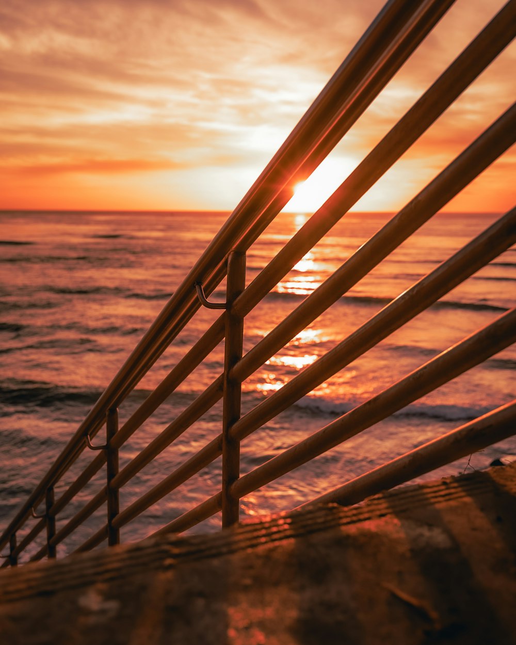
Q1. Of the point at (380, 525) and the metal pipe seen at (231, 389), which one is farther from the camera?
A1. The metal pipe seen at (231, 389) is deeper.

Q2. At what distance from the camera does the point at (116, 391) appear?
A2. It's 308 centimeters away.

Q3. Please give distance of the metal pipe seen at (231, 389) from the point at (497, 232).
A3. ~101 centimeters

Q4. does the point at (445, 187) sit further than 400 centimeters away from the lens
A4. no

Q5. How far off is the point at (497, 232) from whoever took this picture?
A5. It's about 191 centimeters away.

